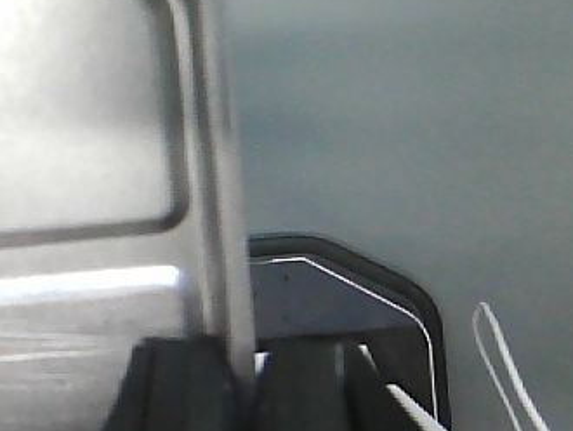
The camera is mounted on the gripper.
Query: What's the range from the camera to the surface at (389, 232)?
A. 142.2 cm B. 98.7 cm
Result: B
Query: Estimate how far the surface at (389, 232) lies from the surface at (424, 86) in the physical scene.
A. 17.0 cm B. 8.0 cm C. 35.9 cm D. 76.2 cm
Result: A
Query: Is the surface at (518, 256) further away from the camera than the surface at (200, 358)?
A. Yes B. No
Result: A
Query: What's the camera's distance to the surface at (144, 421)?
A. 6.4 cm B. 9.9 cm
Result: B
